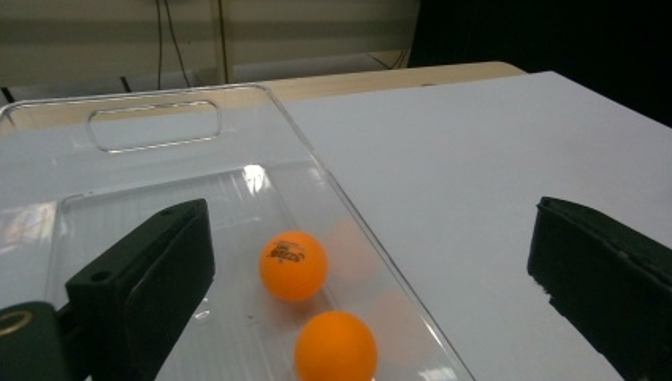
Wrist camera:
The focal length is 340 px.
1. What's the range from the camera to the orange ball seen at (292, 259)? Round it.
18cm
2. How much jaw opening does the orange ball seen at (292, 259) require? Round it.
4cm
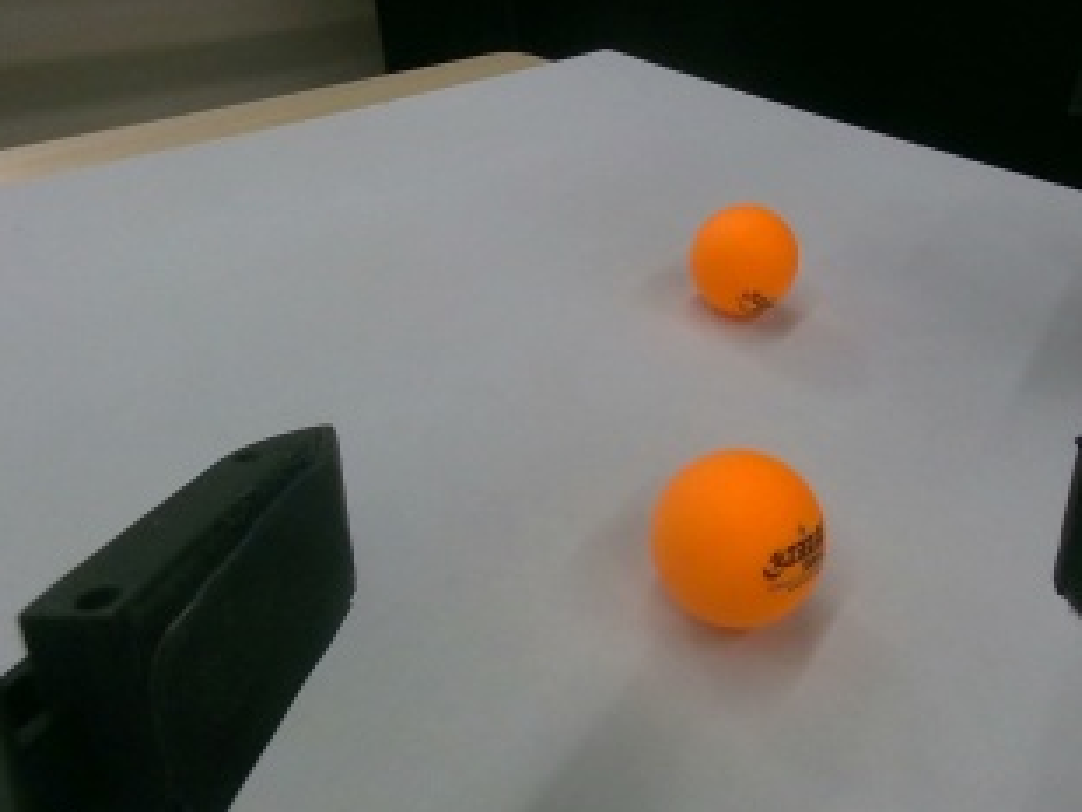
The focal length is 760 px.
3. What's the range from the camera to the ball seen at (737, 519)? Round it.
16cm
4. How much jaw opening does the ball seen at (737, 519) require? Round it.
4cm
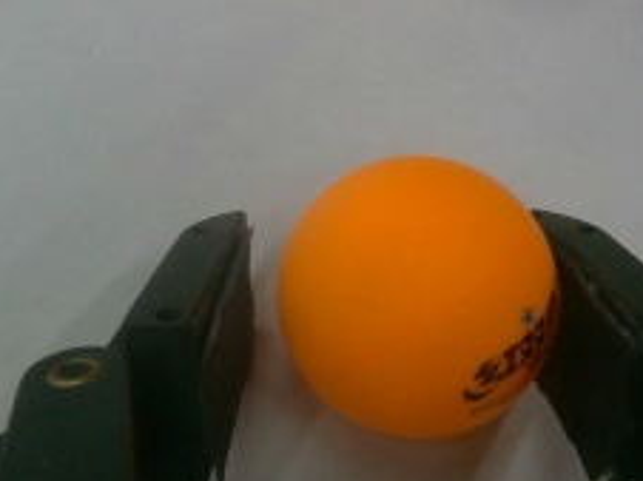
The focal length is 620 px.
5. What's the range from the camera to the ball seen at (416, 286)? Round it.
6cm
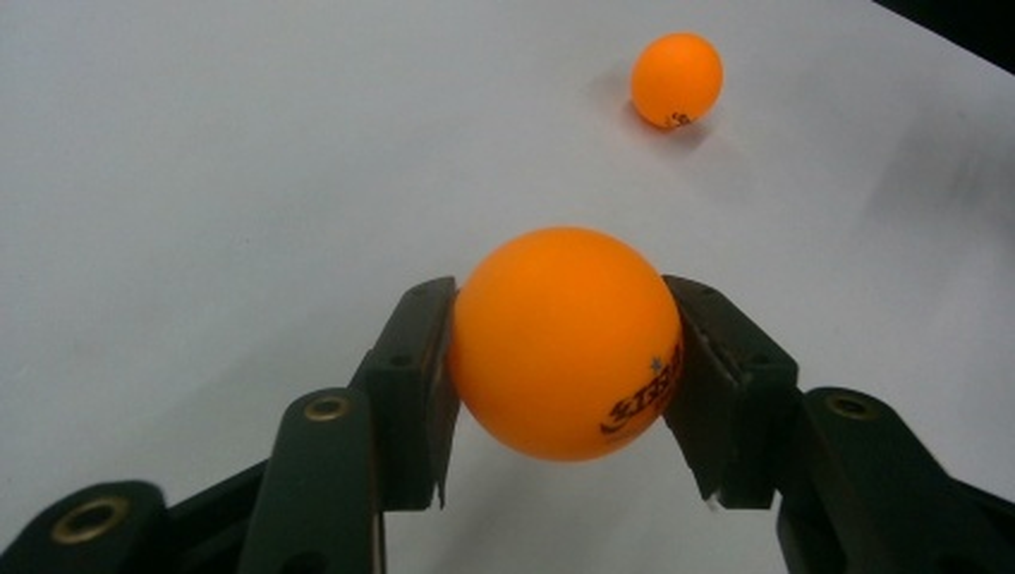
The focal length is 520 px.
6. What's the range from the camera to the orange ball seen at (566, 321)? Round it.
7cm
